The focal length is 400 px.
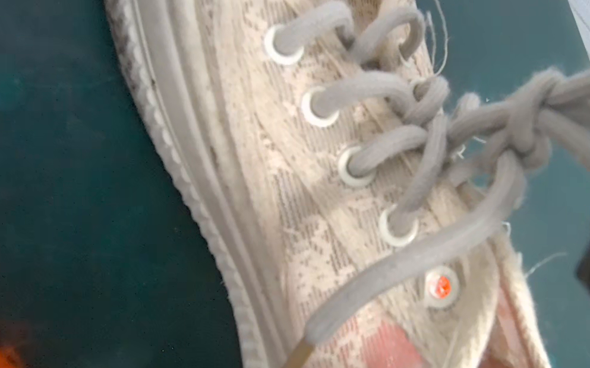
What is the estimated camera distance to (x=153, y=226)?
0.126 m

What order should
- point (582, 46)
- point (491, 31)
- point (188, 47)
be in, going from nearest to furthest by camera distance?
point (188, 47) < point (491, 31) < point (582, 46)

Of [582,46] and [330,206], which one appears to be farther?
[582,46]

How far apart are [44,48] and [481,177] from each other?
0.121 m

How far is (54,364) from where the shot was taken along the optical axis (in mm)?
109

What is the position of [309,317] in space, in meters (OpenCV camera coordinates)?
(0.004, 0.029, 0.092)

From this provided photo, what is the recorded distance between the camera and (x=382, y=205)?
4.10 inches

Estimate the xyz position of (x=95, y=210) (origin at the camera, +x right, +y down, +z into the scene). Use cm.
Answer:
(-5.2, 0.7, 12.0)

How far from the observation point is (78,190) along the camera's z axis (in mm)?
120

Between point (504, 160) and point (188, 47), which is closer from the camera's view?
point (504, 160)

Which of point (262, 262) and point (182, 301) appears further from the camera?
point (182, 301)

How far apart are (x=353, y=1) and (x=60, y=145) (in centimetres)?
9.3

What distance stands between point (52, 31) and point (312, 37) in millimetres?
70

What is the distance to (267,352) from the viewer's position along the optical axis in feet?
0.350

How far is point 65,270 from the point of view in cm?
11.4

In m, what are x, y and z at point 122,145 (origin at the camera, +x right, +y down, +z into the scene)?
(-0.047, -0.010, 0.127)

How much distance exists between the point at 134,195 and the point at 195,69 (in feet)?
0.132

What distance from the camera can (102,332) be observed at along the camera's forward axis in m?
0.114

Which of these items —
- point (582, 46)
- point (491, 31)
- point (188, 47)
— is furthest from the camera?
point (582, 46)

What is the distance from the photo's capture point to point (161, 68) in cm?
11.5

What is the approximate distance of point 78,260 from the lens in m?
0.116

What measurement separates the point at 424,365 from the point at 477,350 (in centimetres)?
1.2

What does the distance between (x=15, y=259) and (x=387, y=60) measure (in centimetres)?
11.0
